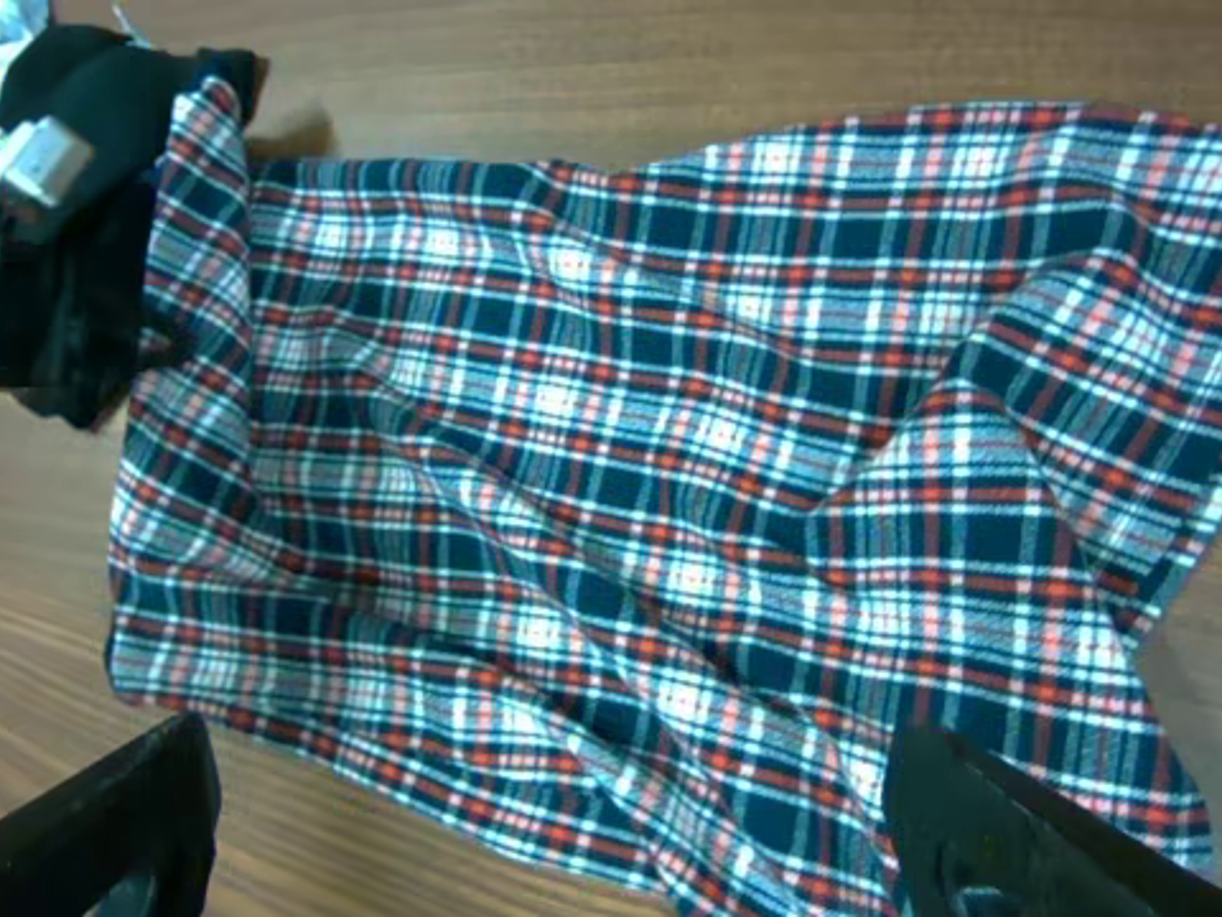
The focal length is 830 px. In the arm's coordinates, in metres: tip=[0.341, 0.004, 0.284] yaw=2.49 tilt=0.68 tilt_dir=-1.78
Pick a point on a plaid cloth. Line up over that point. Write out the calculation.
Plaid cloth: pixel (675, 469)
Where the gripper would land: (785, 645)
Offset right in the image ≈ -0.048 m
Offset up in the image ≈ 0.081 m
Image right, in the arm's axes = (cos(yaw), sin(yaw)) = (cos(2.49), sin(2.49)) = (-0.795, 0.606)
Image up, in the arm's axes = (-sin(yaw), cos(yaw)) = (-0.606, -0.795)
Move = offset right × image right + offset up × image up = -0.048 × (-0.795, 0.606) + 0.081 × (-0.606, -0.795) = (-0.011, -0.093) m
New position = tip + move = (0.341, 0.004) + (-0.011, -0.093) = (0.330, -0.089) m
Distance to move = √((-0.011)² + (-0.093)²) = 0.094 m
Already lined up (within 0.02 m)? 0.094 ≥ 0.02, so no
